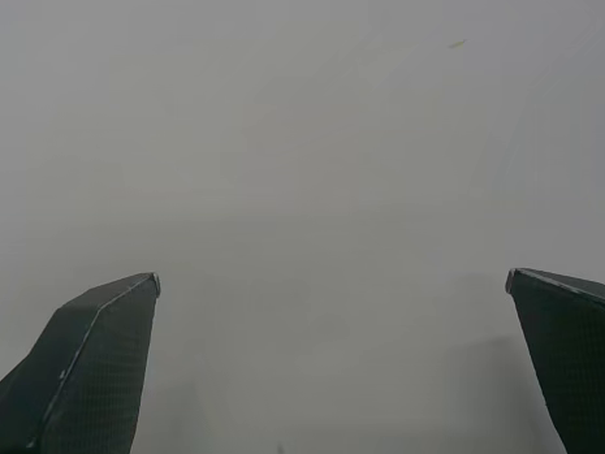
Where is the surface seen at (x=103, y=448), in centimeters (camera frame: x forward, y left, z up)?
(6.7, 2.7, -3.0)

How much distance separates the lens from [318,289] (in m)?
0.12

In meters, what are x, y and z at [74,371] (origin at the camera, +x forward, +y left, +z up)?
(0.061, 0.028, -0.018)

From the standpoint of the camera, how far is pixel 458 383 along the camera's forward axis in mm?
101

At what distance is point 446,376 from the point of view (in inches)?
4.03

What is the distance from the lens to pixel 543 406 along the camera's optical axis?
9.4 centimetres

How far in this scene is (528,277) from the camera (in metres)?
0.10

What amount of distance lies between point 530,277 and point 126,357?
0.07 meters

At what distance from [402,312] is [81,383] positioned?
0.07 metres

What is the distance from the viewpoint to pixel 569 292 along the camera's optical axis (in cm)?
8.2

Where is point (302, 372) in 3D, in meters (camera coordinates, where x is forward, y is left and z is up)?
(0.110, 0.000, -0.032)

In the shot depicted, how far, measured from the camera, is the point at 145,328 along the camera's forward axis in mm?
92

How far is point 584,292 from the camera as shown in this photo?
80 millimetres

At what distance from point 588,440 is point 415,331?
0.04 meters

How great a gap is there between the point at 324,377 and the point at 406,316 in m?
0.02

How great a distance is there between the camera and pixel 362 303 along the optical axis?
118 millimetres
